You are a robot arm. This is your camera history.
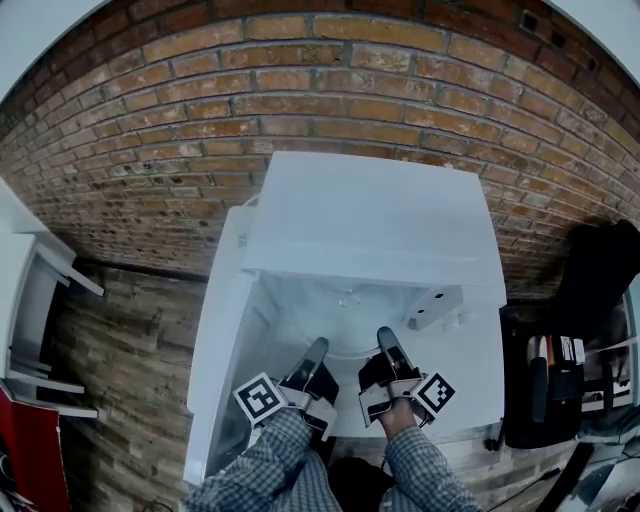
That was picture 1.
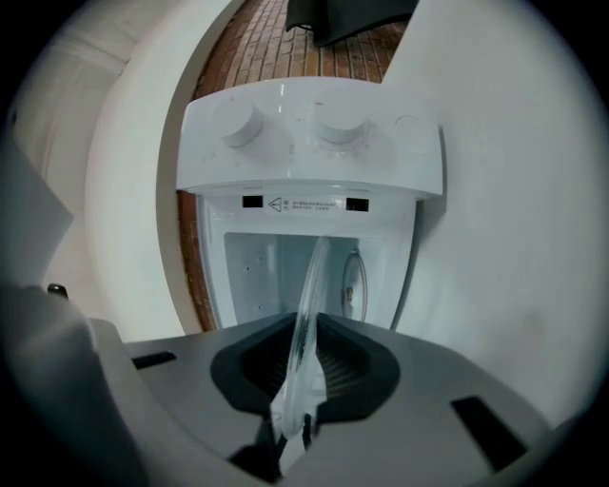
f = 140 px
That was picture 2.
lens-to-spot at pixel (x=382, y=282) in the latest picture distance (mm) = 166
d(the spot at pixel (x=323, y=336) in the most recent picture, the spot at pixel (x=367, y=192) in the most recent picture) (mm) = 124
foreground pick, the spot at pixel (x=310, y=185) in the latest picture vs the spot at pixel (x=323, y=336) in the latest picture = spot at pixel (x=323, y=336) in the latest picture
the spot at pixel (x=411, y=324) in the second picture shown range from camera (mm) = 146
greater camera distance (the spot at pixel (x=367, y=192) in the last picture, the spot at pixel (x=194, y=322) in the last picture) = spot at pixel (x=194, y=322) in the last picture
